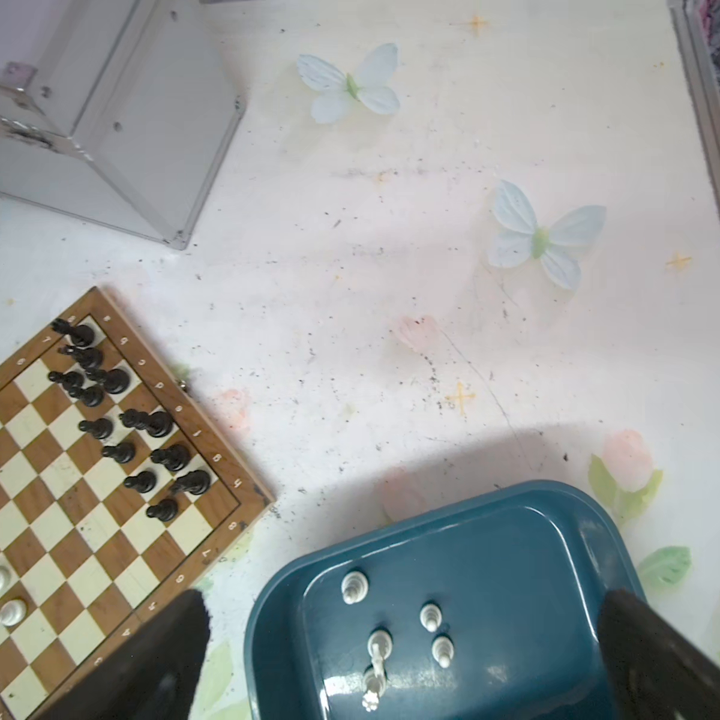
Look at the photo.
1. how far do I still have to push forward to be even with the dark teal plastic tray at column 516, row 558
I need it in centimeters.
Estimated 15.7 centimeters.
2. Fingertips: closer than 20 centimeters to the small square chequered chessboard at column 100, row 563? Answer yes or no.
No
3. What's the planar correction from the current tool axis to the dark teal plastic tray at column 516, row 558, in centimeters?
Aligning the claw with the dark teal plastic tray at column 516, row 558 in the gripper's frame takes 9.0 centimeters to the right and 16.7 centimeters down.
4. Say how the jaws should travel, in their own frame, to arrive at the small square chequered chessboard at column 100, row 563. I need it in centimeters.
It's 22.7 centimeters to the left, 16.5 centimeters down and 15.5 centimeters forward in the gripper's frame.
